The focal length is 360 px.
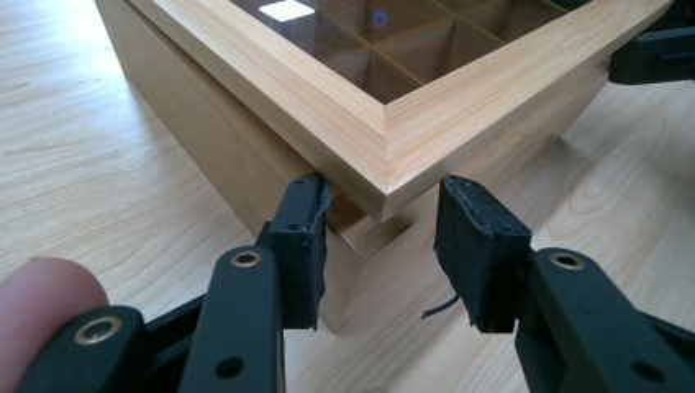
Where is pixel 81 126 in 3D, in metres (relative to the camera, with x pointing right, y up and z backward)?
(-0.159, 0.041, -0.211)

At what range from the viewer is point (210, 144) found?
6.55 inches

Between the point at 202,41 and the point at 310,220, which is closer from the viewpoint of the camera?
the point at 310,220

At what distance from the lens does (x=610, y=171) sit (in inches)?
10.19

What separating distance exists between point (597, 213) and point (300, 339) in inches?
8.10

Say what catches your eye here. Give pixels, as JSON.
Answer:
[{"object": "glass-paned lid", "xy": [458, 99]}]

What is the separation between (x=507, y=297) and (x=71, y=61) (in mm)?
306

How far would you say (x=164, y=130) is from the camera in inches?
8.61

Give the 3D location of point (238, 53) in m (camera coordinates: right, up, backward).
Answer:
(-0.033, 0.043, -0.107)

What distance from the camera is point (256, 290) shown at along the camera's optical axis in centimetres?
5.9

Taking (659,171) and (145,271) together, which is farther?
(659,171)

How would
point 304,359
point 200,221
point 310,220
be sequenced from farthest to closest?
point 200,221, point 304,359, point 310,220

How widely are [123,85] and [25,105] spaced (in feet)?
0.18

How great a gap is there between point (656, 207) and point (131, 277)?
1.065 ft

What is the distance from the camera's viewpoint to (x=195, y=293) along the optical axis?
0.16 meters

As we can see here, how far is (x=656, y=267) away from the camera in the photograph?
0.690 ft

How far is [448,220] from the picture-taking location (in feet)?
0.29

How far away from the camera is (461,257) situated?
0.08 m
